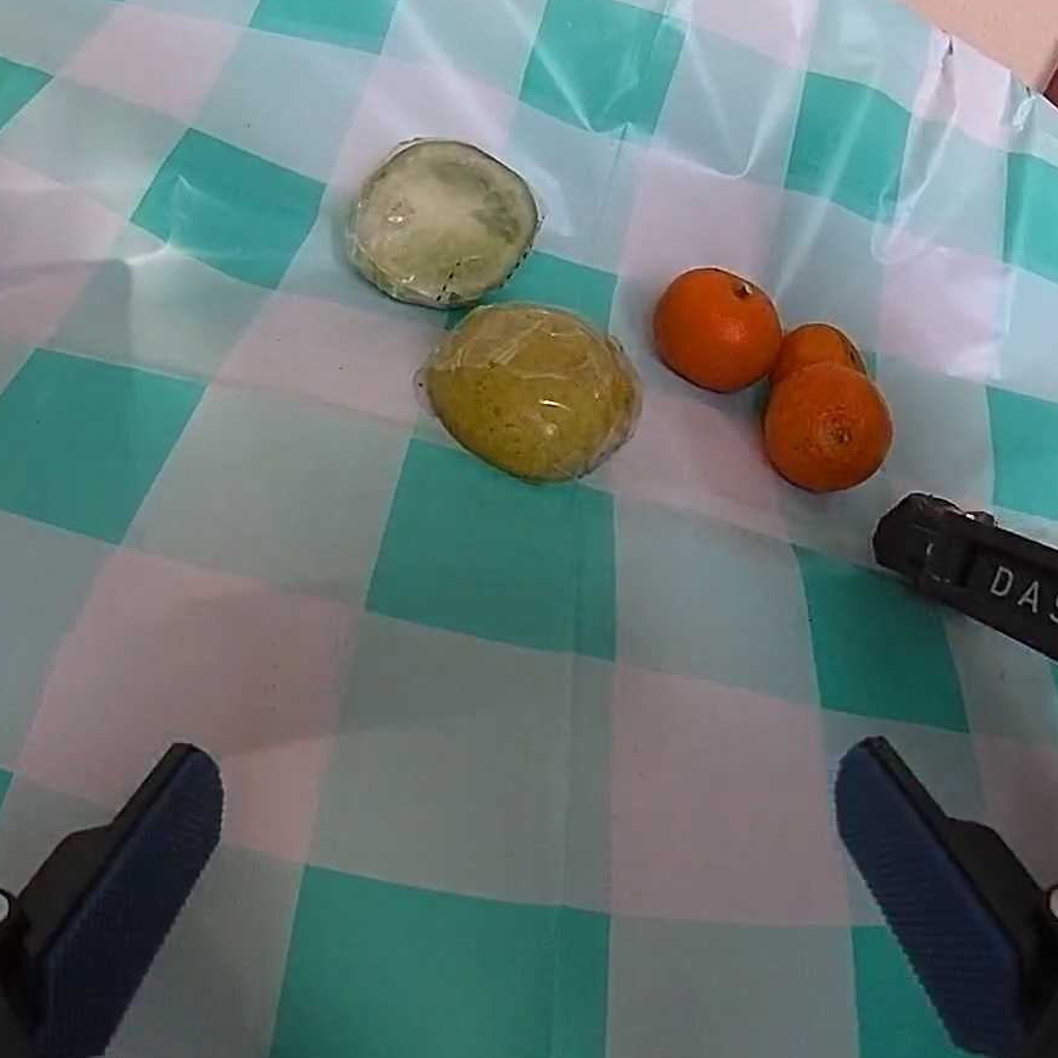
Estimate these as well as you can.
The range from the camera to the round orange at x=714, y=323 is 24.1 cm.
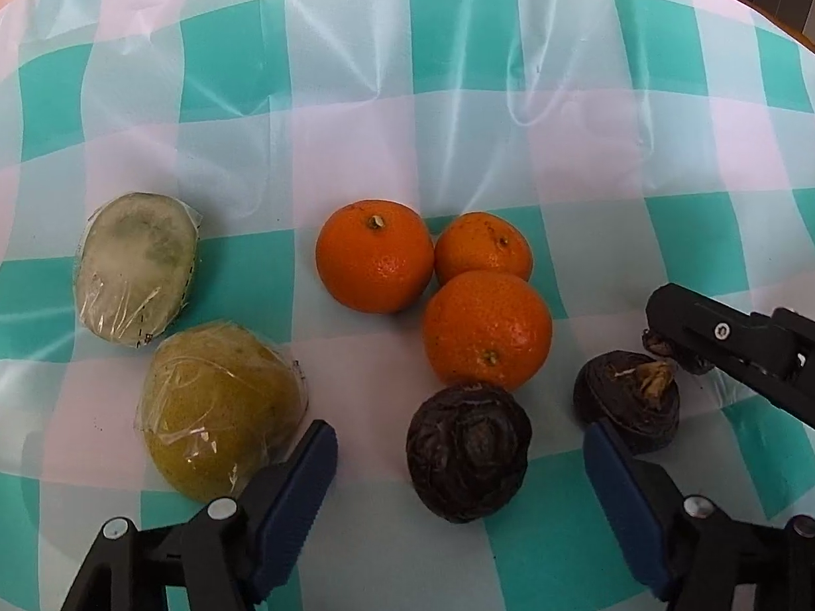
The range from the camera to the teal-and-white cloth at x=273, y=58 is 13.9 cm.
